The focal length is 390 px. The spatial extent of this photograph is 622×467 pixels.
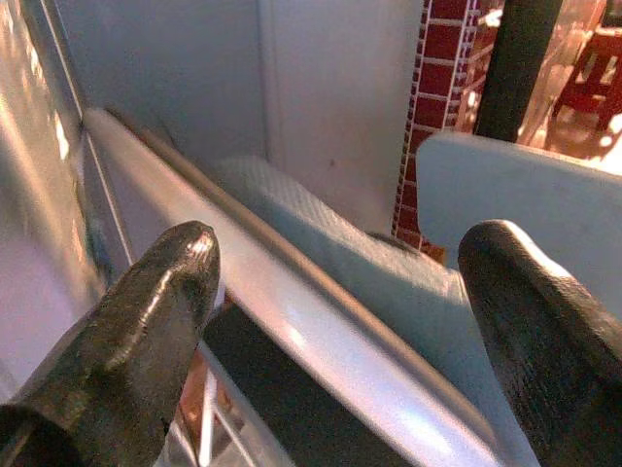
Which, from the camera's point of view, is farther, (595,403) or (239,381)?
(239,381)

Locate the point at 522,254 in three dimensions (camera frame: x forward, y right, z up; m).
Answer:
(0.080, 0.045, -0.005)

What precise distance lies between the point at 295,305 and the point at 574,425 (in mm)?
103

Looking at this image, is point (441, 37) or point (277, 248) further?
point (441, 37)

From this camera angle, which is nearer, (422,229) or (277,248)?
(277,248)

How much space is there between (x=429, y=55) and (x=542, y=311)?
596 mm

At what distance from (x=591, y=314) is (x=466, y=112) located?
622mm

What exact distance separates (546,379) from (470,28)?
22.82 inches

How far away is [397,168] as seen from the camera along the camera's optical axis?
0.713 m

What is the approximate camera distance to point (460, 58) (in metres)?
0.553

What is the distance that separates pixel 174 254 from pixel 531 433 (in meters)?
0.077

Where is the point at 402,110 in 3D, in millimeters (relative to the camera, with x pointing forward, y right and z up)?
(654, 161, 206)

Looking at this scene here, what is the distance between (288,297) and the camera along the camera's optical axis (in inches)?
6.05

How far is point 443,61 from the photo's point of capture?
1.861 feet

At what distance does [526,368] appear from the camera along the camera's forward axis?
7.4cm

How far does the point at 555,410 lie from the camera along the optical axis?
66 mm

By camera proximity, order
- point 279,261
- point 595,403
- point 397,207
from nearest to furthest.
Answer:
point 595,403, point 279,261, point 397,207

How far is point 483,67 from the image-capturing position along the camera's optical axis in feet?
1.929

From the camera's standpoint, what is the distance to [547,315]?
6.8 centimetres

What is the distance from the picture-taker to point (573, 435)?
0.062m

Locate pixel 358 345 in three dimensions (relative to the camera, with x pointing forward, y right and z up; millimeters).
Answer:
(144, 18, -43)

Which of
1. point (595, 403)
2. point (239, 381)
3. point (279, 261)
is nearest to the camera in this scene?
point (595, 403)

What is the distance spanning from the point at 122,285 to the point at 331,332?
0.298 ft
